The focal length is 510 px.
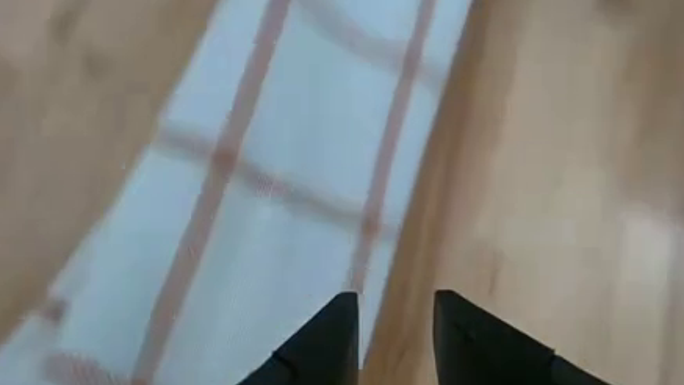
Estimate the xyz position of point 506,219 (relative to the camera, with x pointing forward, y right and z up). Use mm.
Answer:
(231, 76, -13)

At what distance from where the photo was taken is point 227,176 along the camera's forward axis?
0.586 feet

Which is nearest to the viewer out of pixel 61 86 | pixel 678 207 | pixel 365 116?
pixel 61 86

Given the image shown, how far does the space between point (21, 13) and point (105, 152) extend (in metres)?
0.049

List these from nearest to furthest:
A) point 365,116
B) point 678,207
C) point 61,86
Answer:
point 61,86 < point 365,116 < point 678,207

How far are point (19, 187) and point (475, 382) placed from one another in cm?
14.1

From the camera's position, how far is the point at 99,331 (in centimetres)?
15.1

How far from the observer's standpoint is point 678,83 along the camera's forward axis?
31.7cm

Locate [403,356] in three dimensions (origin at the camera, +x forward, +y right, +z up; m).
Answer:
(0.193, 0.024, -0.064)

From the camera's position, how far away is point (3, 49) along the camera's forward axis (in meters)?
0.158

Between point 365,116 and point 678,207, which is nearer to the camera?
point 365,116

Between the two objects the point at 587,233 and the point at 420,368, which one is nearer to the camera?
the point at 420,368

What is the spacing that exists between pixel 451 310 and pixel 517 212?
6.11 inches

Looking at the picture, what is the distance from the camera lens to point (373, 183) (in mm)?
204

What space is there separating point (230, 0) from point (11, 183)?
9.8 centimetres

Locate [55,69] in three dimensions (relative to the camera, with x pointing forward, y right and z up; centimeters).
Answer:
(16.3, -9.0, 3.8)

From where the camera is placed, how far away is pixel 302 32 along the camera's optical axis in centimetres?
20.4

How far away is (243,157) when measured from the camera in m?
0.182

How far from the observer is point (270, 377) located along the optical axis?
0.214 feet

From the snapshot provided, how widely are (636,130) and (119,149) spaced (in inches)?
10.64

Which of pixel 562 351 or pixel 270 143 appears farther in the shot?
pixel 562 351

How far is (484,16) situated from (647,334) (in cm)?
18.5

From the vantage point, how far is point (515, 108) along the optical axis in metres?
0.248
